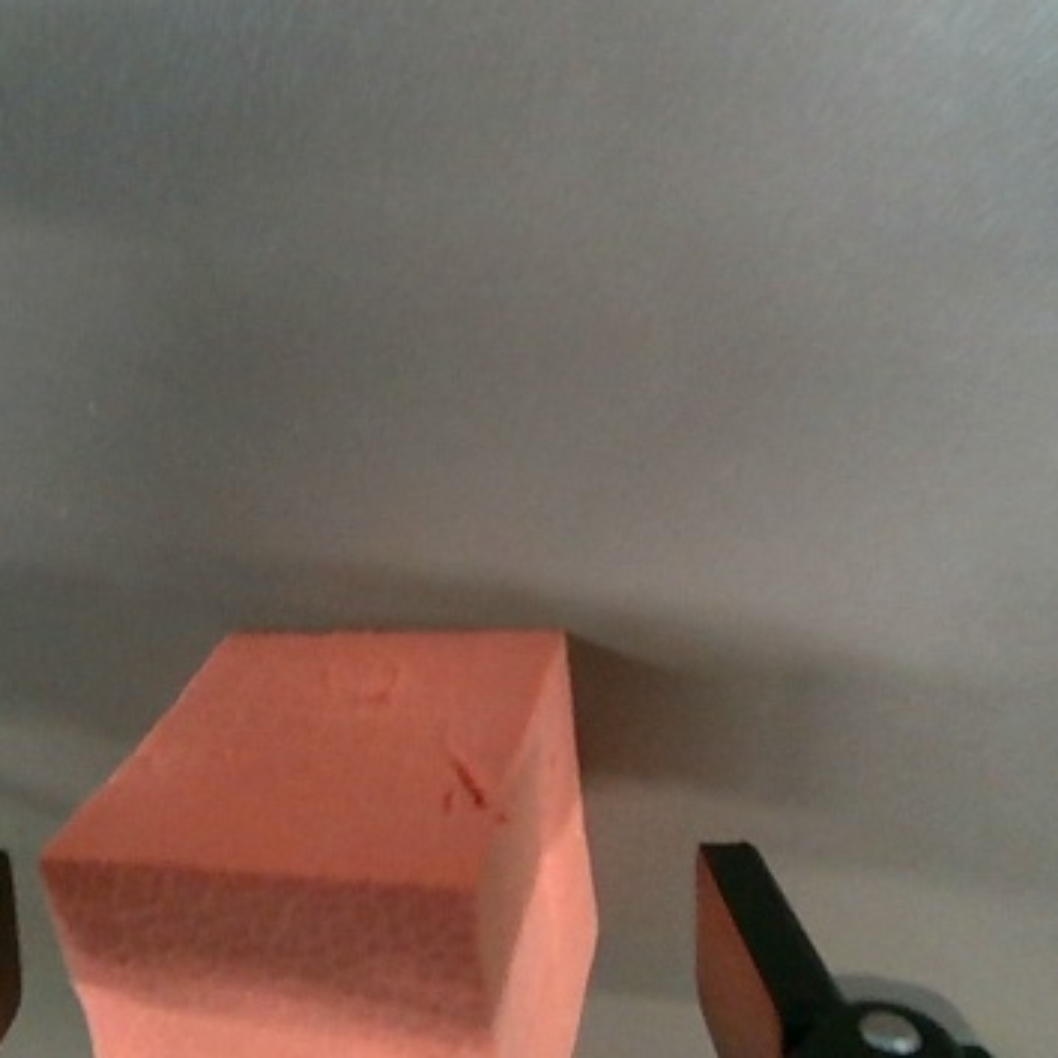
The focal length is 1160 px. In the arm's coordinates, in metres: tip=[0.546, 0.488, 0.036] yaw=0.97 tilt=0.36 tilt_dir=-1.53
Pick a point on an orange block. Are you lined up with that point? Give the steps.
Orange block: at (342, 895)
Spot straight below the gripper: (358, 867)
Offset right in the image ≈ 0.010 m
Offset up in the image ≈ 0.023 m, ignoring height (the point only appears below the landing spot because of the viewpoint)
Image right, in the arm's axes = (cos(yaw), sin(yaw)) = (cos(0.97), sin(0.97)) = (0.565, 0.825)
Image up, in the arm's axes = (-sin(yaw), cos(yaw)) = (-0.825, 0.565)
Move = offset right × image right + offset up × image up = 0.010 × (0.565, 0.825) + 0.023 × (-0.825, 0.565) = (-0.013, 0.021) m
New position = tip + move = (0.546, 0.488) + (-0.013, 0.021) = (0.533, 0.509) m
Distance to move = √((-0.013)² + 0.021²) = 0.025 m
Lined up (within 0.02 m)? 0.025 ≥ 0.02, so no
